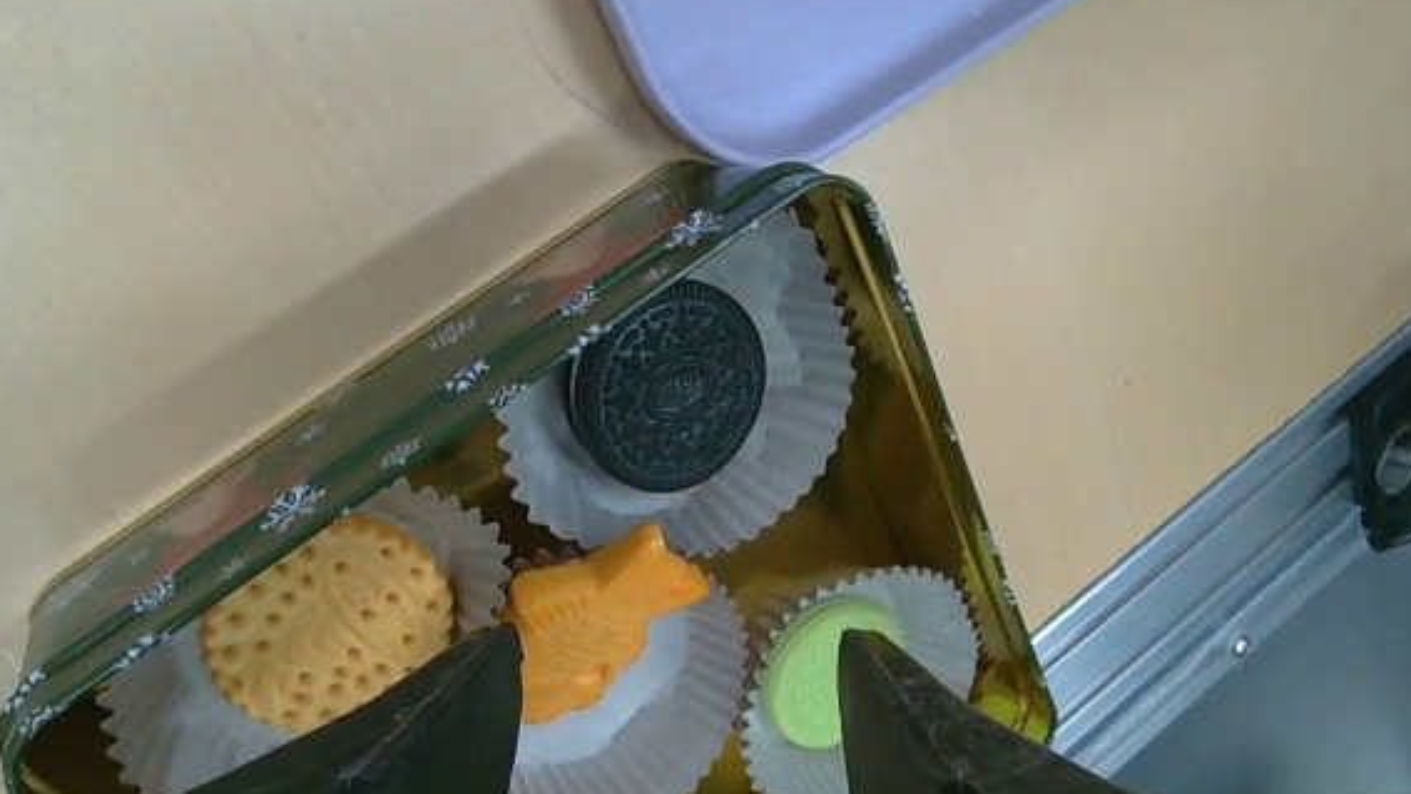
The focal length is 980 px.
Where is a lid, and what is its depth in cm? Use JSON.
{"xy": [844, 26], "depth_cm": 21.3}
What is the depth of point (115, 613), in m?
0.15
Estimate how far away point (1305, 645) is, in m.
0.41
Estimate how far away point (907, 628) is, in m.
0.25
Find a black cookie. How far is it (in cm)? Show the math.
Pixel: (668, 387)
Endpoints: (592, 457), (755, 327)
Size in the image = √((755 - 592)² + (457 - 327)²) = 208 px
Real size ≈ 4.5 cm
Distance from the camera = focal length · real size / size in the image = 980 · 4.5 / 208 = 21.2 cm
